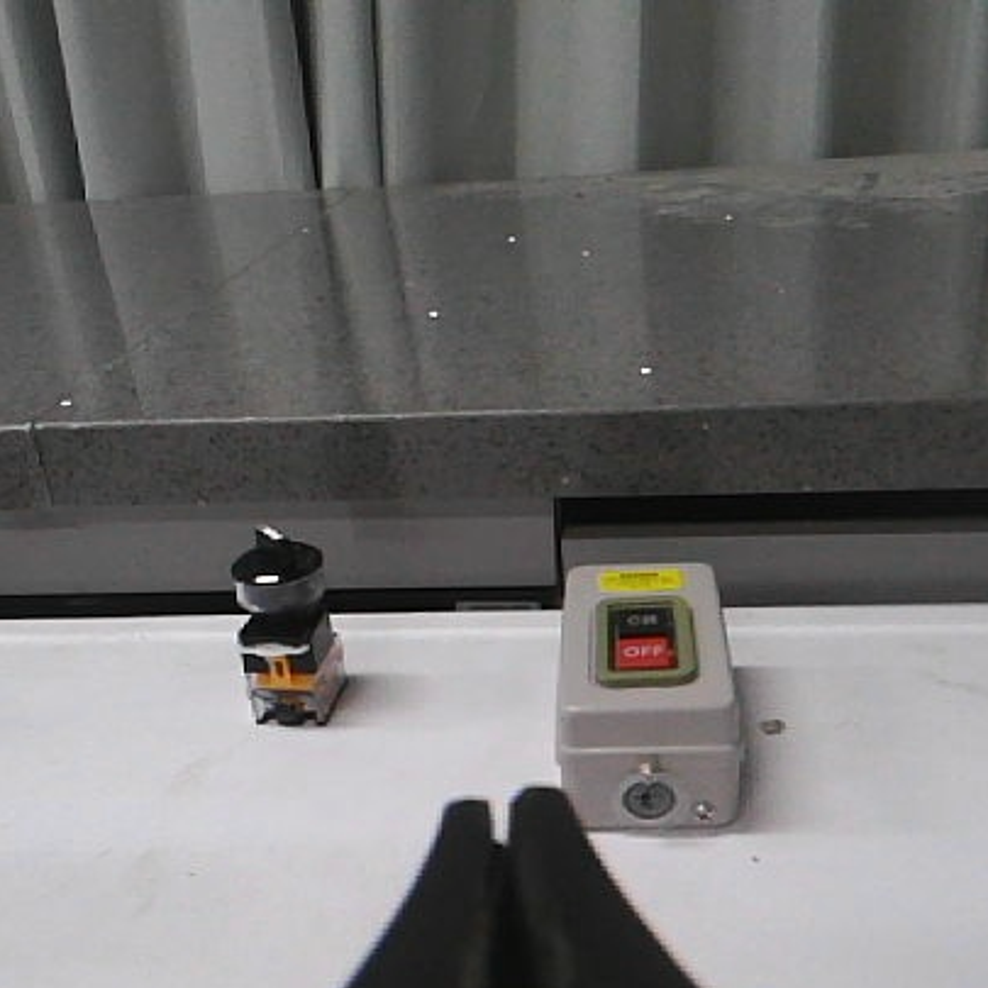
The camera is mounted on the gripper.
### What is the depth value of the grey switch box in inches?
approx. 14.8in

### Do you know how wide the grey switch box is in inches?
approx. 2.2in

